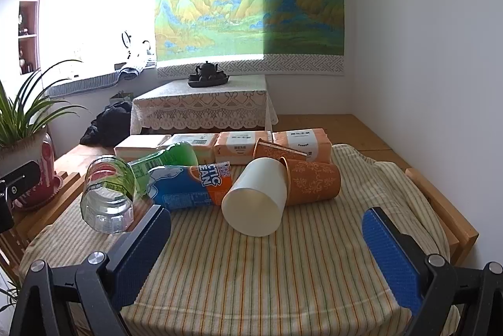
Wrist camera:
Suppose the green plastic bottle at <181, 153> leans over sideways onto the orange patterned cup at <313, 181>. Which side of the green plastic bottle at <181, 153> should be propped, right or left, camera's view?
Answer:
right
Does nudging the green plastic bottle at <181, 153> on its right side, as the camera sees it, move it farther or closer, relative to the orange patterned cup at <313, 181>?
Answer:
farther
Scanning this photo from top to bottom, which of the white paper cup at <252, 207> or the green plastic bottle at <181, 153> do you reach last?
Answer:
the white paper cup
